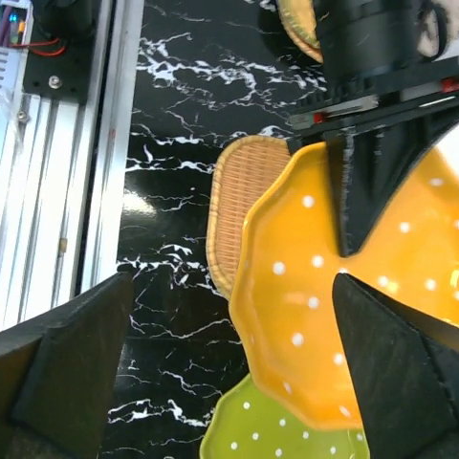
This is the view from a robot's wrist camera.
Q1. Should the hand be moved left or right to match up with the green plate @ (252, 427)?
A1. right

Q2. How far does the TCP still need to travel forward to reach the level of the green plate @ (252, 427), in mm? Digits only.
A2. 20

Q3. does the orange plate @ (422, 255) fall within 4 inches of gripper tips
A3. No.

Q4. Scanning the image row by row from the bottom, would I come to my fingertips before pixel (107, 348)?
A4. No.

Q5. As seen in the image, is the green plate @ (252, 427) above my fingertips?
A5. No.

